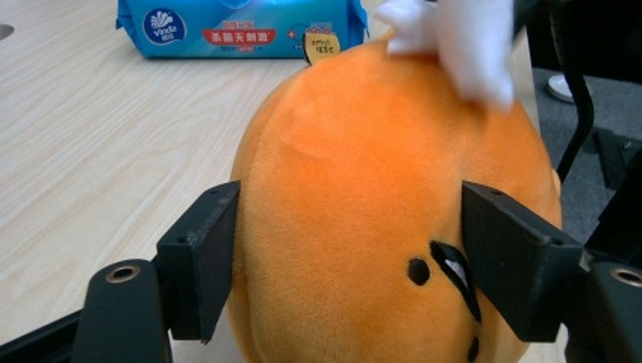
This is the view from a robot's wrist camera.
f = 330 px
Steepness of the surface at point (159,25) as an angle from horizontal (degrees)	83
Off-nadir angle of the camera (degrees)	40
